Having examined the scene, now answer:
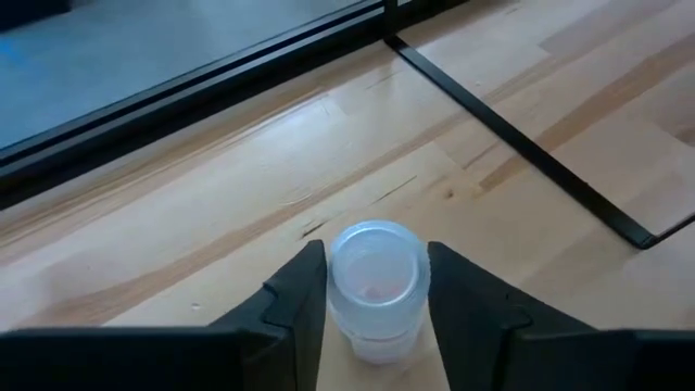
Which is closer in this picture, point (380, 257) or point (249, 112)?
point (380, 257)

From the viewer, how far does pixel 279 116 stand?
22.2 cm

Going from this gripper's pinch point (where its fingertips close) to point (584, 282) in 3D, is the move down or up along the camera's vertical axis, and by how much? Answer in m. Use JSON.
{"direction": "down", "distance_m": 0.018}

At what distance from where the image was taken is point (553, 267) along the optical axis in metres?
0.160

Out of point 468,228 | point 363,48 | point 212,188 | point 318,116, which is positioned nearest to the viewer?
point 468,228

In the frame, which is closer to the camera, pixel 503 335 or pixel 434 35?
pixel 503 335

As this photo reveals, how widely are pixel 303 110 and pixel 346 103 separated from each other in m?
0.028

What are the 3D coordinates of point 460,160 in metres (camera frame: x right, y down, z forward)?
(0.062, -0.021, 0.195)

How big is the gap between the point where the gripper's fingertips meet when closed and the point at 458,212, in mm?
83

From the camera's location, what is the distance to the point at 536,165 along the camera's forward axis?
0.190m

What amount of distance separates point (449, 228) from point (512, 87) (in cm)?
11.4

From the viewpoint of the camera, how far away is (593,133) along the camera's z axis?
200 mm

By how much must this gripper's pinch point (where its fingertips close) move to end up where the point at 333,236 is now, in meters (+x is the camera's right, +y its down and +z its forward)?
(-0.018, -0.001, 0.065)

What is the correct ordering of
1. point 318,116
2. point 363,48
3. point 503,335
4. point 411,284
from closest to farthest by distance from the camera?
point 503,335 → point 411,284 → point 318,116 → point 363,48

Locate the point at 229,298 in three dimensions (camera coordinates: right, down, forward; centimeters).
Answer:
(-5.5, 4.6, 16.1)

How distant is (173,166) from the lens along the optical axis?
0.205m

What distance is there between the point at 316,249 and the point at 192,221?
4.42 inches

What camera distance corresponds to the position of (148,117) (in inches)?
8.29

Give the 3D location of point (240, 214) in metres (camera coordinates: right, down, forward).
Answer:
(-0.057, 0.008, 0.185)

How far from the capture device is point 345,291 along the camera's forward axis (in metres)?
0.105

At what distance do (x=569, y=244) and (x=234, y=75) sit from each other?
0.210m

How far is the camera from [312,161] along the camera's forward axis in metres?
0.201

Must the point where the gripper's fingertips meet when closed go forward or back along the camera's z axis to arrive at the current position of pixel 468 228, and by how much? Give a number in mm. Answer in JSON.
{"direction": "forward", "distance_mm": 63}

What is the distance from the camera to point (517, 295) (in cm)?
7.1

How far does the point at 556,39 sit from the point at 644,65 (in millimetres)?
57

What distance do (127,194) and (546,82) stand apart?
26.4 cm

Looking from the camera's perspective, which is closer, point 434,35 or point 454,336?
point 454,336
